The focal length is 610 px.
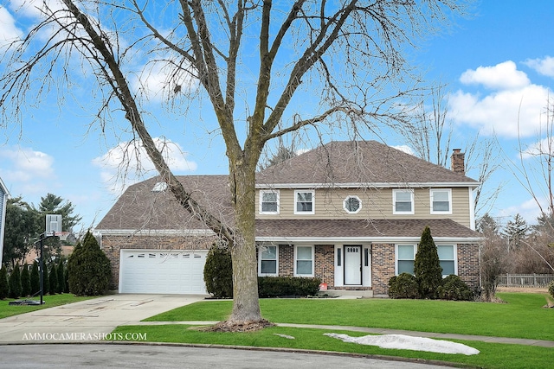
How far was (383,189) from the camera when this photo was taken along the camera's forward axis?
27484 millimetres

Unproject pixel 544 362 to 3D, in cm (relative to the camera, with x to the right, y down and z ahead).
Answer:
(478, 318, 1083)

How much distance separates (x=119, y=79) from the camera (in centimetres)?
1472

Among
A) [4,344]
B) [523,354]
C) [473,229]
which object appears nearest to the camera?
[523,354]

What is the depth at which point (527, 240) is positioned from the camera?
41125 millimetres

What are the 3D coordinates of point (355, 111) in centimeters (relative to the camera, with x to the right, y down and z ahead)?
(182, -169, 1409)

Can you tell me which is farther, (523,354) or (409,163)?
(409,163)

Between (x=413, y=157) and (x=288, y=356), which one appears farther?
(x=413, y=157)

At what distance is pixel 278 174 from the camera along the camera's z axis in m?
27.2

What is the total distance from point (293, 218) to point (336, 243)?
269 centimetres

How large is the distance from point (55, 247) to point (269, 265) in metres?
29.3

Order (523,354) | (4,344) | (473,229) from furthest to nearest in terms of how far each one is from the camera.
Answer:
(473,229) → (4,344) → (523,354)

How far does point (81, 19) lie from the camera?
564 inches

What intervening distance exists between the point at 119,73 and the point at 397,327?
950 cm

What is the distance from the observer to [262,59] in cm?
1600

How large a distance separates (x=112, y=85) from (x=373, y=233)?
14360mm

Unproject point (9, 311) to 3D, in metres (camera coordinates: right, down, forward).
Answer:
(-9.01, 4.28, 20.41)

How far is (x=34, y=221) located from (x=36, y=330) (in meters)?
33.4

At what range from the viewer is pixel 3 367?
10.2m

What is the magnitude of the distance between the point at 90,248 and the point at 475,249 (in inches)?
646

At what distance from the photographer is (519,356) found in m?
11.4

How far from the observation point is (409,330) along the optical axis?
606 inches

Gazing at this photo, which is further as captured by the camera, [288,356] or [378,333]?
[378,333]
